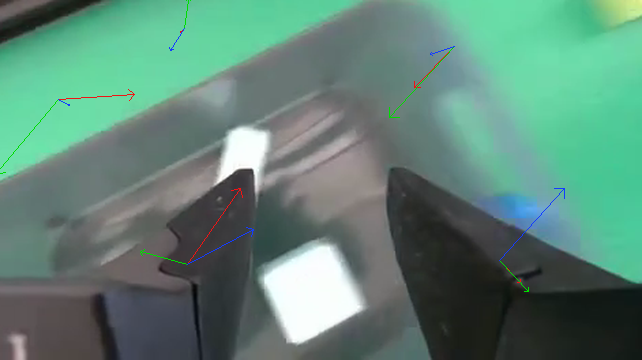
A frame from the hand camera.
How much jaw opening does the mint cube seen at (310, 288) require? The estimated width of the mint cube seen at (310, 288) is 3.6cm.
